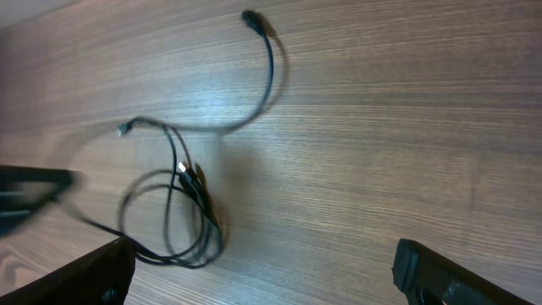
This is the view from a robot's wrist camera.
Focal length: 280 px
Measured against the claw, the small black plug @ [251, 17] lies left.
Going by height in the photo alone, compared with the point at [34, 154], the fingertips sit lower.
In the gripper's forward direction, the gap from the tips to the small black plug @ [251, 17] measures 0.35 meters.
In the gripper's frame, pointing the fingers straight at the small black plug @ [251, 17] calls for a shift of 0.03 meters left and 0.08 meters up.
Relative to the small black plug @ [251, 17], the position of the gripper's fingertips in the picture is lower.
